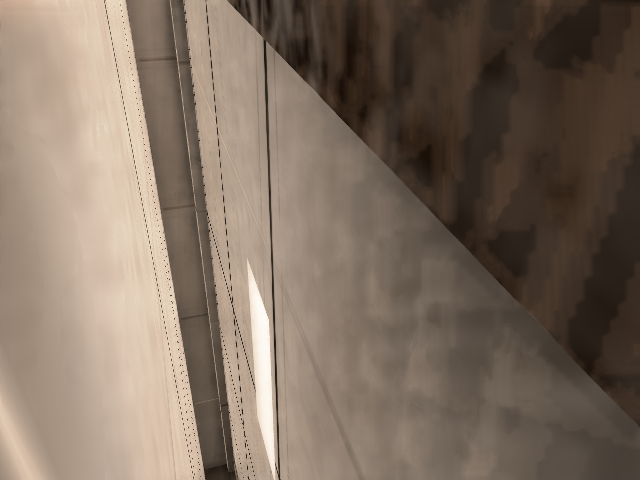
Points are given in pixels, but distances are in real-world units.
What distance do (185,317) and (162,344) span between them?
0.942 metres

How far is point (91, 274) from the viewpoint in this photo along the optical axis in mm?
108

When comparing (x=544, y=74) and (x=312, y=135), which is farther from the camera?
(x=312, y=135)

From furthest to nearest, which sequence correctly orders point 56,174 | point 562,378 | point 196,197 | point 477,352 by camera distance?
1. point 196,197
2. point 477,352
3. point 562,378
4. point 56,174

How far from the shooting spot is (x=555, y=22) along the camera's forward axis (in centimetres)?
8.6

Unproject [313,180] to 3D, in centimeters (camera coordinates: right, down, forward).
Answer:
(-0.3, -3.1, 27.0)

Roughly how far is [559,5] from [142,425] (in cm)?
14.9

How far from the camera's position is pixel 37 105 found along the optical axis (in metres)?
0.082

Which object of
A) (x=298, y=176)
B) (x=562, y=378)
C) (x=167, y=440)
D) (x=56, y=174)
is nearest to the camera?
(x=56, y=174)

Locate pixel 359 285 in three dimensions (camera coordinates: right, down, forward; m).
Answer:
(0.017, 0.020, 0.225)

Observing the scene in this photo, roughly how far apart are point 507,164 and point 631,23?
35 mm

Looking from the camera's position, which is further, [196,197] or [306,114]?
[196,197]

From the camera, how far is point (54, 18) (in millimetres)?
111

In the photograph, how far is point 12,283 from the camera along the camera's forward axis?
5.6 cm

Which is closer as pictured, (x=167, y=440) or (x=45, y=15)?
(x=45, y=15)

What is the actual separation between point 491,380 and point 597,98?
3.17 inches

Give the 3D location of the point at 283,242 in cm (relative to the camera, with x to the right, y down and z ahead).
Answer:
(-2.6, 0.2, 36.9)

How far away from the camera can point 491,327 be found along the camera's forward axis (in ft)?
0.434

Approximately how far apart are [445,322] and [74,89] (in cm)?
11.7

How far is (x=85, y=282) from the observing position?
99 millimetres

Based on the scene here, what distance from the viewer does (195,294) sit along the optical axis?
1223 mm

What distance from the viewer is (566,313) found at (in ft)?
0.308

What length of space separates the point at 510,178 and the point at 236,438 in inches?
50.83
